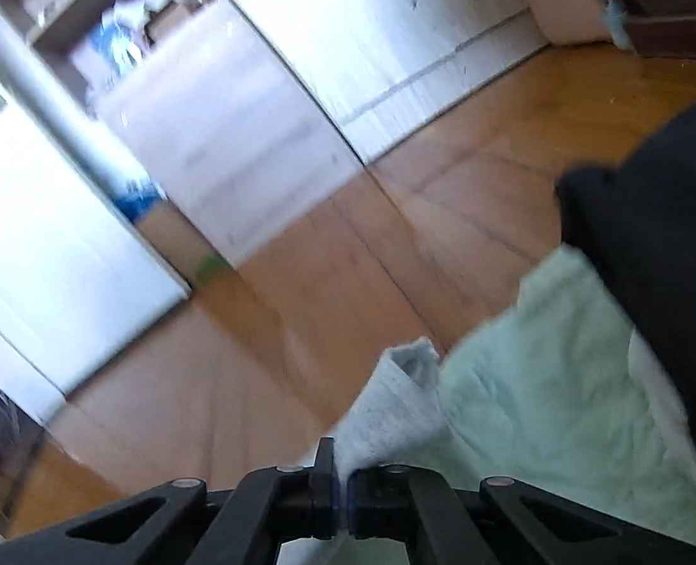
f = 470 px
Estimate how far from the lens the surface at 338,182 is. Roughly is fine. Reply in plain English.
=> 1213 mm or so.
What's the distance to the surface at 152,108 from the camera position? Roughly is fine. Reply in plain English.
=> I'd say 1080 mm.
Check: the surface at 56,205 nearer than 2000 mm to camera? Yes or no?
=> Yes.
